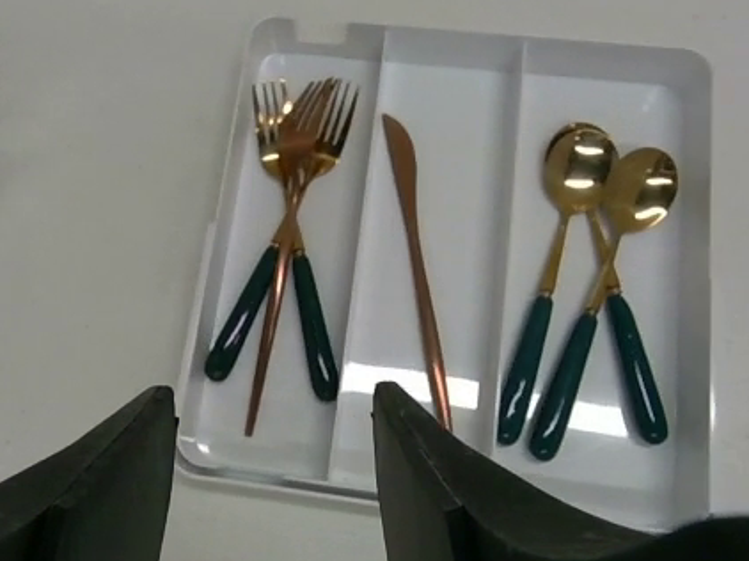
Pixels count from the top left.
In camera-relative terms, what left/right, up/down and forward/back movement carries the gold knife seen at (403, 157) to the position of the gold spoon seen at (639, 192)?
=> right: 0.121 metres, down: 0.028 metres, back: 0.043 metres
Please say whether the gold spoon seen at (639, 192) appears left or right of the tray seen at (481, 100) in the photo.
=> right
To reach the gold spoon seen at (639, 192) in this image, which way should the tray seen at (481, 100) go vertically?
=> down
